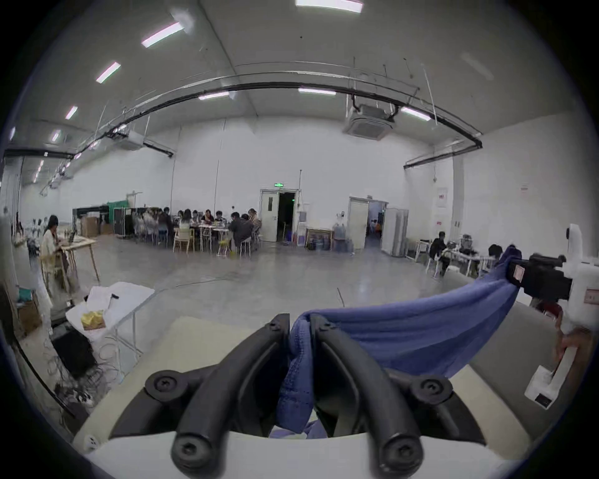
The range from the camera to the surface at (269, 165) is 666 centimetres.
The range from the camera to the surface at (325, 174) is 673 centimetres.
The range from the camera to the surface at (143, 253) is 384 centimetres.
